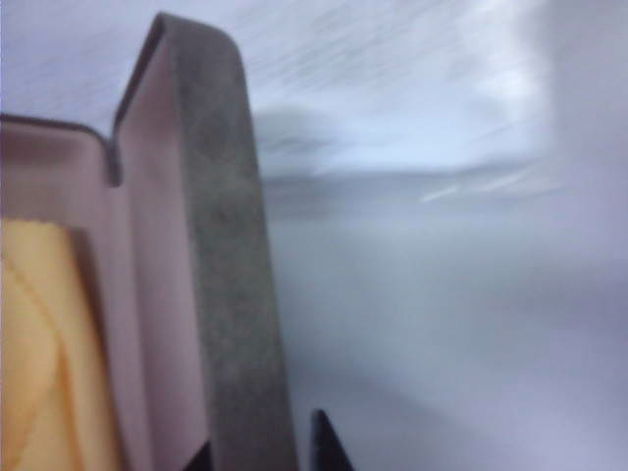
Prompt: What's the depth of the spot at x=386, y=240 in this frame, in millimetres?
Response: Roughly 137 millimetres from the viewpoint.

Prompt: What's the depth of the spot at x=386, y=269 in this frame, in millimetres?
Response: Roughly 136 millimetres from the viewpoint.

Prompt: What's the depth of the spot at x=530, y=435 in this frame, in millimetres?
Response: Roughly 131 millimetres from the viewpoint.

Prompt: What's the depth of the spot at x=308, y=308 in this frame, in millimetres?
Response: Roughly 136 millimetres from the viewpoint.

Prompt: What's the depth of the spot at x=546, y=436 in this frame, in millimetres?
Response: Roughly 131 millimetres from the viewpoint.

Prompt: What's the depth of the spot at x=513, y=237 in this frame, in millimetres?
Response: Roughly 136 millimetres from the viewpoint.

